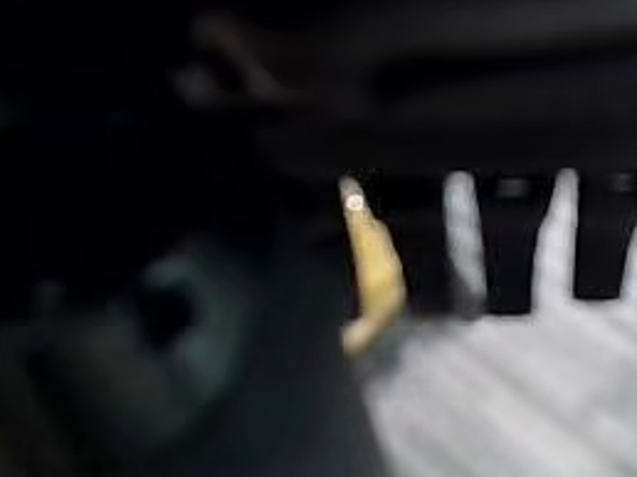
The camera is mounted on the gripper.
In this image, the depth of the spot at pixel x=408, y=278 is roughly 11.6 centimetres.
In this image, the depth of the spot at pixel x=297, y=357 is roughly 7.8 centimetres.
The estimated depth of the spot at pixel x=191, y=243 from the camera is 7.3 centimetres.
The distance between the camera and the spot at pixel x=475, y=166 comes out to 6.8 centimetres.
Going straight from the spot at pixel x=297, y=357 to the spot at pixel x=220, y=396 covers 0.9 centimetres.
